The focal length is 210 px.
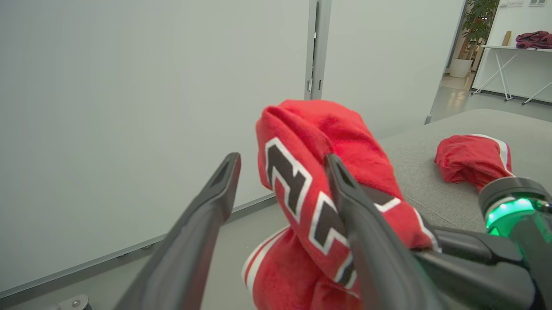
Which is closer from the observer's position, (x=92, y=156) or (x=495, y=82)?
(x=92, y=156)

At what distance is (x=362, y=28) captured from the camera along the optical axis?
0.747m

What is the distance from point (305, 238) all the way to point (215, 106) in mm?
544

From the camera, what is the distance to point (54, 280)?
54.9 centimetres

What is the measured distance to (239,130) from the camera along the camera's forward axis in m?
0.645

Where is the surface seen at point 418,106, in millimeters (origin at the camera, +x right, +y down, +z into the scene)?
(812, -237, 1188)

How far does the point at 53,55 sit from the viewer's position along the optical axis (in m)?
0.365

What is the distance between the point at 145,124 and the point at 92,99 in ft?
0.372

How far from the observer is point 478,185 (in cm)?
40.6

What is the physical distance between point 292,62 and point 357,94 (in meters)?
0.359

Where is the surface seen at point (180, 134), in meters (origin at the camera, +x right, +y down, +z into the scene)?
(-0.254, -0.035, 0.555)

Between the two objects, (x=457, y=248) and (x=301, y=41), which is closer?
(x=457, y=248)

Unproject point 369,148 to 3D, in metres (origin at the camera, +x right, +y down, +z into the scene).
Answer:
(0.049, 0.000, 0.111)

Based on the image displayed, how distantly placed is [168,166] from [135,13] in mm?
361

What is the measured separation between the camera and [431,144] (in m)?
0.581

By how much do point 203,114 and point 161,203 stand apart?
0.286m

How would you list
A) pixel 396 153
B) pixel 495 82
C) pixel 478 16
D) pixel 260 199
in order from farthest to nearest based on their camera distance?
pixel 478 16, pixel 495 82, pixel 260 199, pixel 396 153

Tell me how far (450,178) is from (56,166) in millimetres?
835

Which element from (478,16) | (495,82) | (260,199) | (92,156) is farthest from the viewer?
(478,16)

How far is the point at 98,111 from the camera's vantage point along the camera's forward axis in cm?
44.0

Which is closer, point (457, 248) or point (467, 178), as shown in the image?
point (457, 248)

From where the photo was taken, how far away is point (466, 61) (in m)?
3.612

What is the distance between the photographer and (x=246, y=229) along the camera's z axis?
75.1cm
